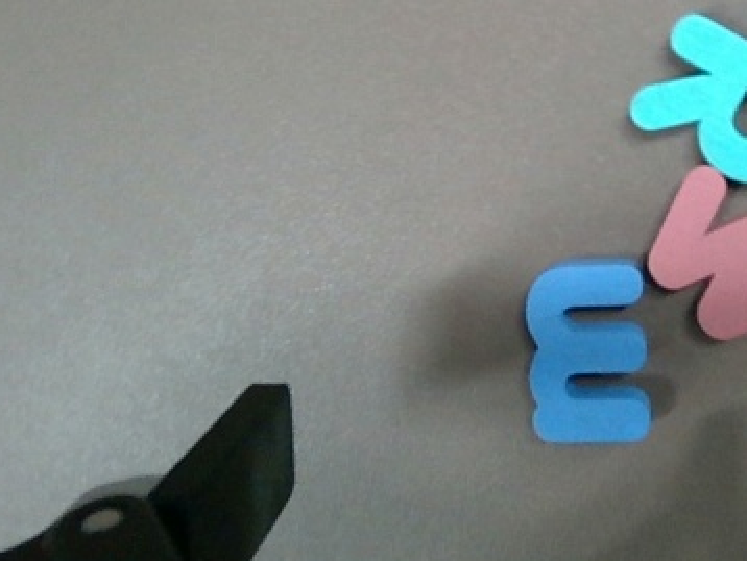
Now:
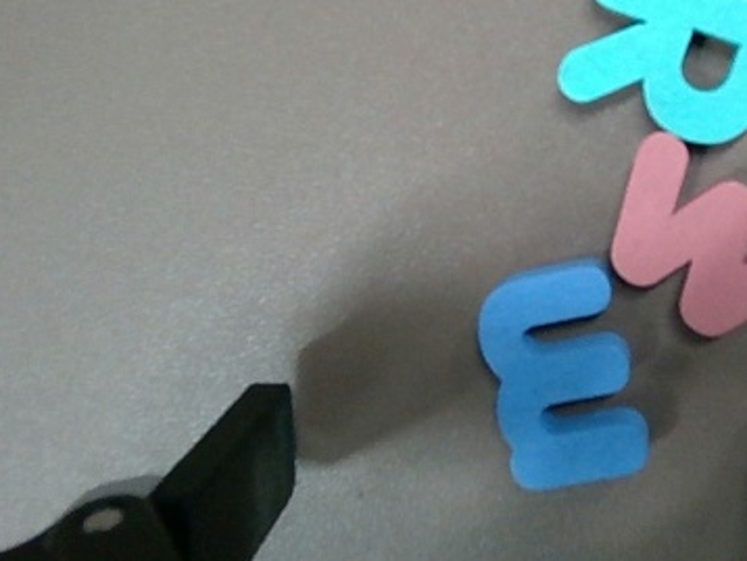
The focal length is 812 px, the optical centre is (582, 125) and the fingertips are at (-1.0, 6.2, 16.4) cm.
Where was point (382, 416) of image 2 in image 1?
[428, 360]
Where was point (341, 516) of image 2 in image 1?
[375, 439]
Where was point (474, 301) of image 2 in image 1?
[525, 278]
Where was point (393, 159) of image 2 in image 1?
[475, 148]
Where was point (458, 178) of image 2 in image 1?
[527, 174]
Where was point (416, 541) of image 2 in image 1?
[436, 469]
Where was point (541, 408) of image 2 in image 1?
[567, 375]
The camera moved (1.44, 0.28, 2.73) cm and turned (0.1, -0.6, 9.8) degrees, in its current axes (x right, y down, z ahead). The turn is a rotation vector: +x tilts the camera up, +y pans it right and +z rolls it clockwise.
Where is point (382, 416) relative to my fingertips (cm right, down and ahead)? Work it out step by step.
Same point in image 1: (428, 360)
Lens distortion: small
Corrected for the turn = (428, 360) rotated by (-0.1, 0.6, -9.8) degrees = (479, 383)
Parallax in x = 479 − 382 = 97 px
Pixels from centre = 479 − 582 = -103 px
Depth = (focal length × move right − pixels from centre × move ahead) / parallax = (812 × 1.44 − (-103) × 2.73) / 97 = (1169.28 − (-281.19)) / 97 = 1450.47 / 97 = 15.0 cm
Right of the camera = (x − centre x) × depth / focal length = (382 − 582) × 15.0 / 812 = -3.7 cm
Down from the camera = (y − centre y) × depth / focal length = (416 − 125) × 15.0 / 812 = 5.4 cm
From the fingertips = (right, down, depth) − fingertips = (-3.7, 5.4, 15.0) − (-1.0, 6.2, 16.4) = (-2.7, -0.8, -1.4) cm
Between the fingers? maybe
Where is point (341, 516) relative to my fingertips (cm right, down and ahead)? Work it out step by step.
Same point in image 1: (375, 439)
Lens distortion: small
Corrected for the turn = (375, 439) rotated by (-0.1, 0.6, -9.8) degrees = (440, 470)
Parallax in x = 440 − 341 = 99 px
Pixels from centre = 440 − 582 = -142 px
Depth = (focal length × move right − pixels from centre × move ahead) / parallax = (812 × 1.44 − (-142) × 2.73) / 99 = (1169.28 − (-387.66)) / 99 = 1556.94 / 99 = 15.7 cm
Right of the camera = (x − centre x) × depth / focal length = (341 − 582) × 15.7 / 812 = -4.7 cm
Down from the camera = (y − centre y) × depth / focal length = (516 − 125) × 15.7 / 812 = 7.6 cm
From the fingertips = (right, down, depth) − fingertips = (-4.7, 7.6, 15.7) − (-1.0, 6.2, 16.4) = (-3.7, 1.4, -0.7) cm
Between the fingers? maybe
